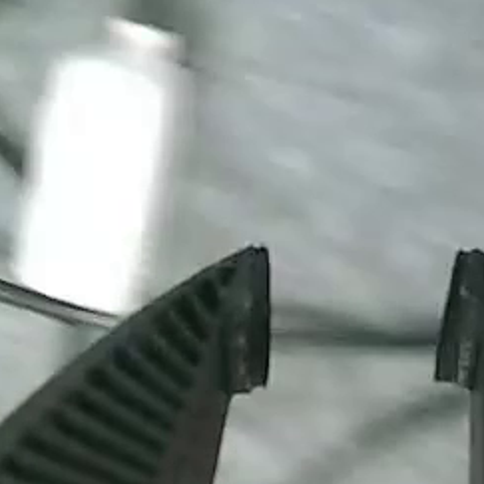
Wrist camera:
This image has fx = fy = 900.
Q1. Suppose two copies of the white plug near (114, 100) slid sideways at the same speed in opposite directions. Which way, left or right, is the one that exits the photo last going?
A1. Right.

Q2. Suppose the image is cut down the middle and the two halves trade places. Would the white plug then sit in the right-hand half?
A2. Yes.

